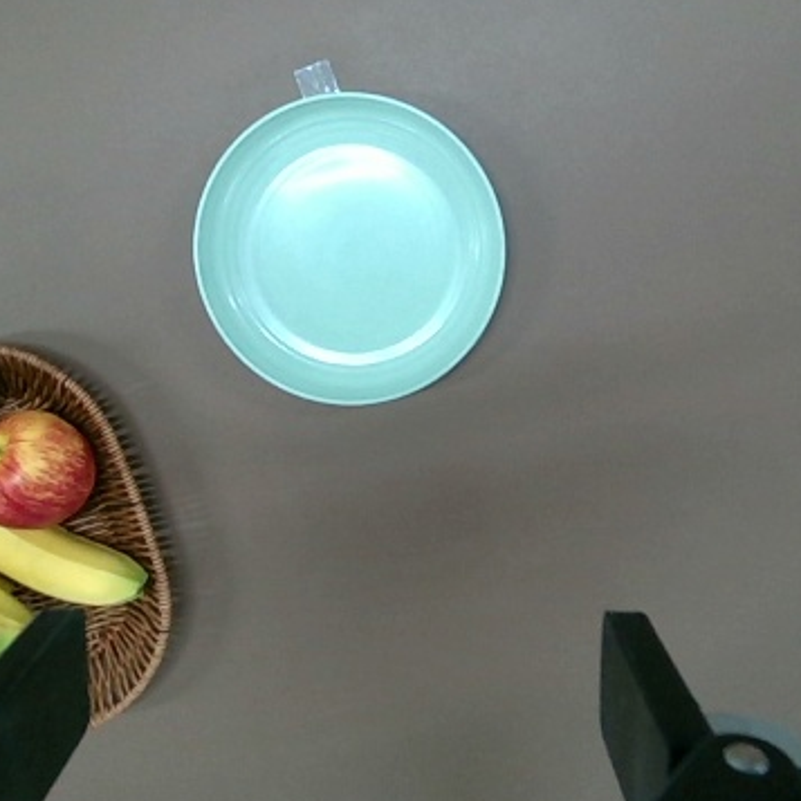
The fingertips will meet the pale mint-green plate at pixel <346, 218> after a gripper-frame move of 2.6 cm to the left, 8.0 cm up and 41.2 cm forward.
Only counting the approach direction, the red apple at pixel <28, 476> is forward of the fingertip plane by 35.9 cm.
Compared with the jaws, the red apple at pixel <28, 476> is off to the left.
